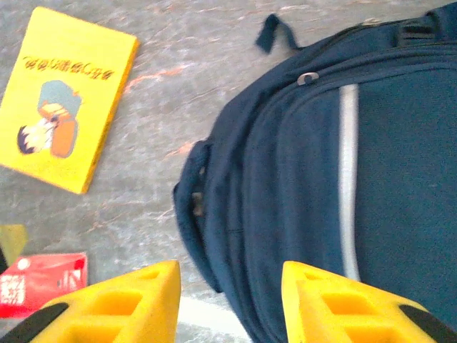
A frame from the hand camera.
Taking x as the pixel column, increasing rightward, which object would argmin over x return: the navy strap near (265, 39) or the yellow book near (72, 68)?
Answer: the yellow book
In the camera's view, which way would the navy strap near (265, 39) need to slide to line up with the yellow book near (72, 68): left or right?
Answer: left
